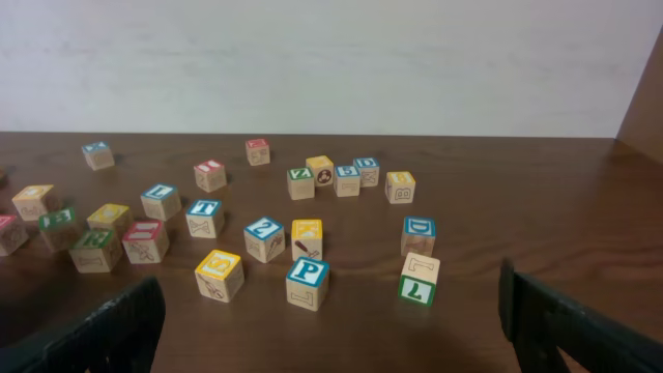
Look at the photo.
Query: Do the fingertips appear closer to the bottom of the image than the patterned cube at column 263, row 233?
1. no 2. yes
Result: 2
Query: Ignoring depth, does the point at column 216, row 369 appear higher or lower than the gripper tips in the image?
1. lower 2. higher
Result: 1
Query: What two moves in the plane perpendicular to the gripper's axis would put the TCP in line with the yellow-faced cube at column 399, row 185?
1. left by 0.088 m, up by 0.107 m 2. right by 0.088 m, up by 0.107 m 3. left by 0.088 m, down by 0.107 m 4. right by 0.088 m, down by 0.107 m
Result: 4
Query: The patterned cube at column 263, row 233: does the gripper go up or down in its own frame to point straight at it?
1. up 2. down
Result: 2
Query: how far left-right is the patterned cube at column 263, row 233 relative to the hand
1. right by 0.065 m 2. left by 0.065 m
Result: 2
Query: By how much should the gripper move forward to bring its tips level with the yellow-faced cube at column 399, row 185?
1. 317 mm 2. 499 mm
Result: 1
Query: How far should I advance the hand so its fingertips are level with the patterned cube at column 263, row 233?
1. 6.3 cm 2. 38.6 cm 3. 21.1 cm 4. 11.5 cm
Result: 3
